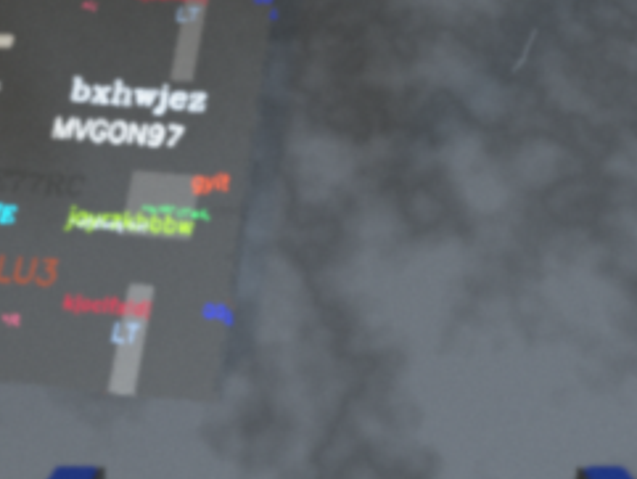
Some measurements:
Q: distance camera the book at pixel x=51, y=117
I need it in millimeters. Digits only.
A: 199
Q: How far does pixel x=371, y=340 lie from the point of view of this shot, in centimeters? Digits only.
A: 18.7
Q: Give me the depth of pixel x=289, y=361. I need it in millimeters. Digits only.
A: 187
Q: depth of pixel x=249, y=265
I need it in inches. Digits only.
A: 7.7
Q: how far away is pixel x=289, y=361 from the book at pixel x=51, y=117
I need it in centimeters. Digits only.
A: 9.4
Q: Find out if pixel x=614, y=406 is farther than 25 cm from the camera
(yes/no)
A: no
